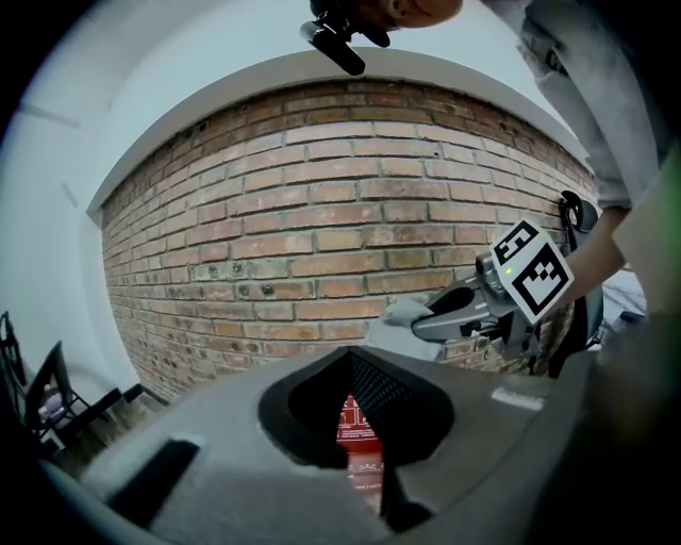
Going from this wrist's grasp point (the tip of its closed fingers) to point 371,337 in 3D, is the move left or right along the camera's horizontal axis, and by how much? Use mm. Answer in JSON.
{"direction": "right", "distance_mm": 32}

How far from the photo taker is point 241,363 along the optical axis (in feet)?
1.44

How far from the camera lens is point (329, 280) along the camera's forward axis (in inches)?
15.49

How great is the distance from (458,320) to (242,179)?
0.56 m

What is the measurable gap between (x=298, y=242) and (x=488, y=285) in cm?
37.7

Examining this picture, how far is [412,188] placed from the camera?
360mm

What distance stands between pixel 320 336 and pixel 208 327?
0.39m

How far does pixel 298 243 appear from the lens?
1.259 ft

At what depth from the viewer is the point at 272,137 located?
34.8 cm

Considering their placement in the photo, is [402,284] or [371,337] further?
[402,284]

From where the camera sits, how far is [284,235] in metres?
0.38

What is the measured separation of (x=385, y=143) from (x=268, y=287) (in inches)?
19.28

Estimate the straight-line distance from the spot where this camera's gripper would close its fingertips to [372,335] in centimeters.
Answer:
12.3

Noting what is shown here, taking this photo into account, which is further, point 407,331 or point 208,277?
point 208,277

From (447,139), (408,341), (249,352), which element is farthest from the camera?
(249,352)

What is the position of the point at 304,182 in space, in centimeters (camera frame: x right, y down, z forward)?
(-9.8, -22.0, 36.5)

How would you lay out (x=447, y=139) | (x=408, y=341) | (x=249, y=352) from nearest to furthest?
1. (x=408, y=341)
2. (x=447, y=139)
3. (x=249, y=352)

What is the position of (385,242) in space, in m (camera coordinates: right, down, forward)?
(0.101, -0.069, 0.378)

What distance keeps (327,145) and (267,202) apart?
0.702 feet

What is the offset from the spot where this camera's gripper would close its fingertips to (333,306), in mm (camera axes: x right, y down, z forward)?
(-35, 37, 292)

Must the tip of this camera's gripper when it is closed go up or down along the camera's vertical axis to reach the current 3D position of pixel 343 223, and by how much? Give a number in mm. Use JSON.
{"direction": "up", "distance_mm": 167}

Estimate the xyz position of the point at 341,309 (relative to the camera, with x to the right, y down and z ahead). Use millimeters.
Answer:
(-8, 99, 402)

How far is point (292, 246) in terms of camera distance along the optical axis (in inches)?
15.16

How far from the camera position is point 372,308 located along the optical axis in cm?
40.0

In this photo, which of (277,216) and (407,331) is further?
(277,216)

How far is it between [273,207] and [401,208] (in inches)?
12.59

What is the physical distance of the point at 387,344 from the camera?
21.6 cm
